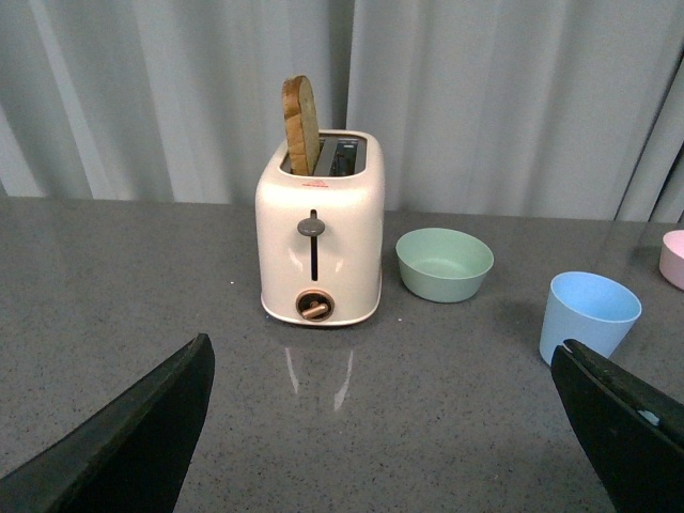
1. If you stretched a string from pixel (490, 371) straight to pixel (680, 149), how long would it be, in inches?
about 21.0 in
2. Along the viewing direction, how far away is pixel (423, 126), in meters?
about 0.656 m
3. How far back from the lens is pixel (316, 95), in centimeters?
about 61.6 cm
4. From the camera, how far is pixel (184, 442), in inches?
about 3.4 in
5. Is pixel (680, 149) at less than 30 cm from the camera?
no
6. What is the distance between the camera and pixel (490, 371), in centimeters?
about 42.3 cm
